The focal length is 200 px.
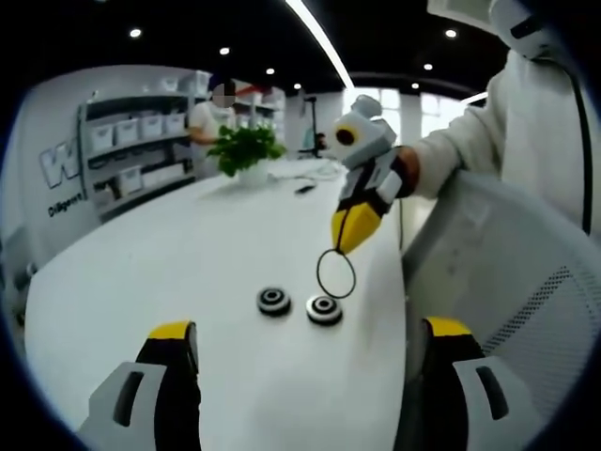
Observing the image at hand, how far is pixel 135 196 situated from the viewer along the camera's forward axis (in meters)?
1.566

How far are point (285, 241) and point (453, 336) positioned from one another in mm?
360

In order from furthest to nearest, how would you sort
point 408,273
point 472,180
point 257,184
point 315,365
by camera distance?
point 257,184 > point 408,273 > point 472,180 > point 315,365

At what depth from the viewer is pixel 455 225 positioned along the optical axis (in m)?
0.244

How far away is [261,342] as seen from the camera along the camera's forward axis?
0.643 ft

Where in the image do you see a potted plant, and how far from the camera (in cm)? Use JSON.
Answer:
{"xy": [246, 149], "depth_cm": 78.0}

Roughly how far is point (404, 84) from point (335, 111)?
6.779 feet

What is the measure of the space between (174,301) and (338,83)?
5.778 metres

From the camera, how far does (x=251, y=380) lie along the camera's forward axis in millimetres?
152

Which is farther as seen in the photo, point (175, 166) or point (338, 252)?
point (175, 166)

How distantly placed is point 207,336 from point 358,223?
0.214 m

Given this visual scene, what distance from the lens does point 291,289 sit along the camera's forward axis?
0.278m

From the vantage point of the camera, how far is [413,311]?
263mm

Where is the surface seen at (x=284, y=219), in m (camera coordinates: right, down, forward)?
(-0.058, -0.031, 0.519)

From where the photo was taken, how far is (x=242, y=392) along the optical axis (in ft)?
0.453

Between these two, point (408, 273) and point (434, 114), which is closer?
point (408, 273)

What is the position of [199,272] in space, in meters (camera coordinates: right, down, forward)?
(-0.188, 0.073, 0.312)

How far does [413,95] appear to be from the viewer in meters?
3.730
